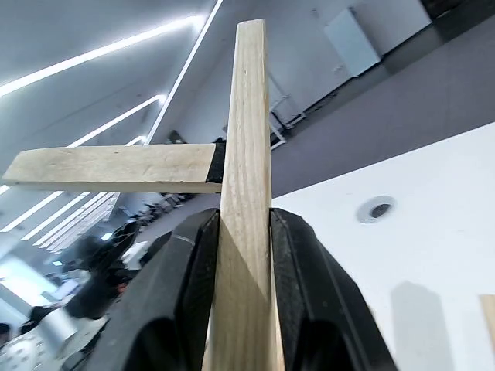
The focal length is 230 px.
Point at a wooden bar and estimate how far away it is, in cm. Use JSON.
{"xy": [157, 168], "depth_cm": 13.4}
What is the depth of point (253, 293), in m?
0.079
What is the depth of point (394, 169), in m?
0.383
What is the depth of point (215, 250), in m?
0.084
